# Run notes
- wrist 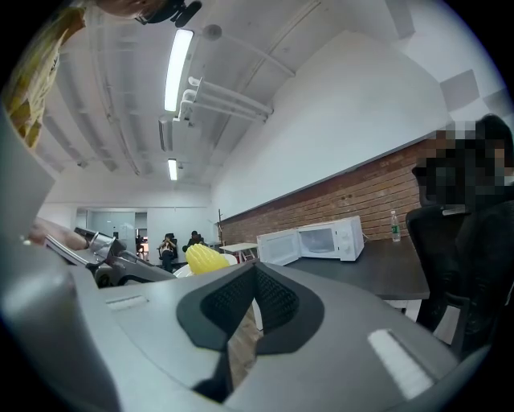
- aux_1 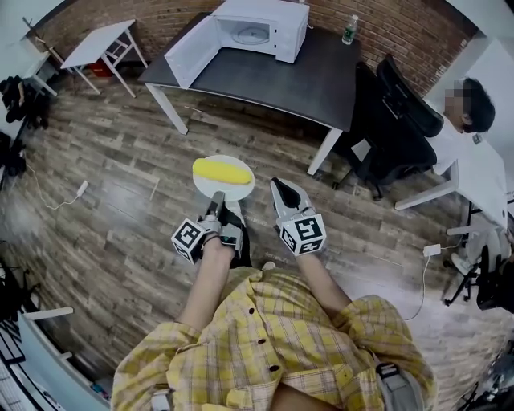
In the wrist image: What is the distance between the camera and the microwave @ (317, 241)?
Its depth is about 3.5 ft.
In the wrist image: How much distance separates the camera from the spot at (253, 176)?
Around 7.1 ft.
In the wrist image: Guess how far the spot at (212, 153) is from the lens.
Somewhere near 9.9 ft.
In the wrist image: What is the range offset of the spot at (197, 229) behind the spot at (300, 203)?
Around 9.0 ft, I think.
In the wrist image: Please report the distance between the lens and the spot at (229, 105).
It's roughly 4.9 ft from the lens.
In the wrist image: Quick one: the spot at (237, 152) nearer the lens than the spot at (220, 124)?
nope
